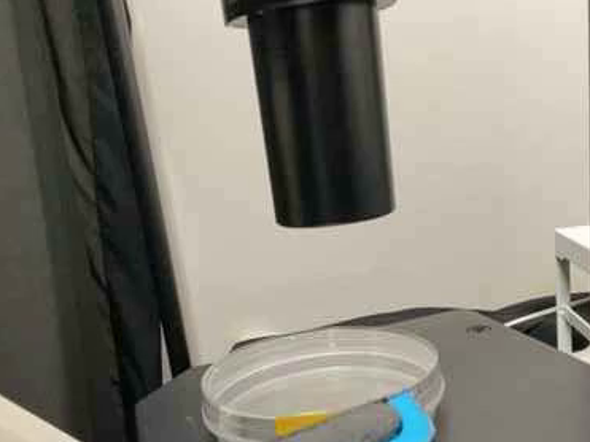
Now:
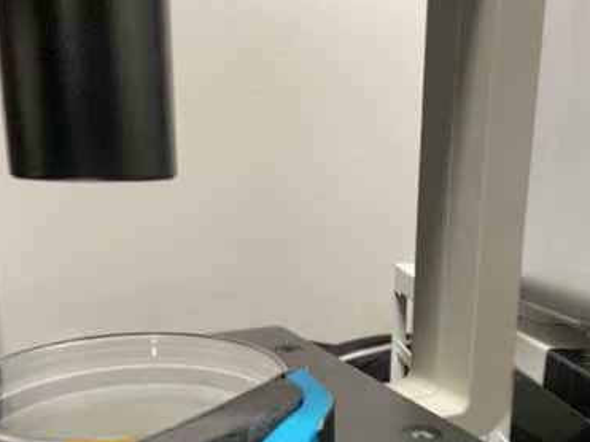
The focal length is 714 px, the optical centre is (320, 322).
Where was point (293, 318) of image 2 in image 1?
[454, 290]
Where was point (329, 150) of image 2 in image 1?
[478, 122]
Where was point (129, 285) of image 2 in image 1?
[300, 273]
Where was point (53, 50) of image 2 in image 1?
[307, 132]
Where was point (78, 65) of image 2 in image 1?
[325, 141]
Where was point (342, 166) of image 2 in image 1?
[492, 135]
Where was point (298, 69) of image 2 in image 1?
[441, 47]
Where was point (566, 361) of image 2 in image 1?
out of view
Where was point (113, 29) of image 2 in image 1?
[348, 110]
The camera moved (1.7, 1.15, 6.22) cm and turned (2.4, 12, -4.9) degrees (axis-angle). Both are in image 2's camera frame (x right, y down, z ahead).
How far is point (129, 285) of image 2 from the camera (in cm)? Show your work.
Same point in image 1: (300, 273)
Lens distortion: small
Without the rotation = (300, 273) rotated by (-2.4, -12, 4.9) degrees = (151, 294)
Shift in x = 151 - 129 = 22 px
Pixels from centre = 151 - 320 = -169 px
Depth = (focal length * move right - pixels from centre * move ahead) / shift = (714 * 1.7 - (-169) * 6.22) / 22 = (1213.8 - (-1051.18)) / 22 = 2264.98 / 22 = 103.0 cm
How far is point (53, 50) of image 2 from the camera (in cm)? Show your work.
Same point in image 1: (307, 132)
Lens distortion: small
Without the rotation = (307, 132) rotated by (-2.4, -12, 4.9) degrees = (171, 153)
Shift in x = 171 - 53 = 118 px
Pixels from centre = 171 - 320 = -149 px
Depth = (focal length * move right - pixels from centre * move ahead) / shift = (714 * 1.7 - (-149) * 6.22) / 118 = (1213.8 - (-926.78)) / 118 = 2140.58 / 118 = 18.1 cm
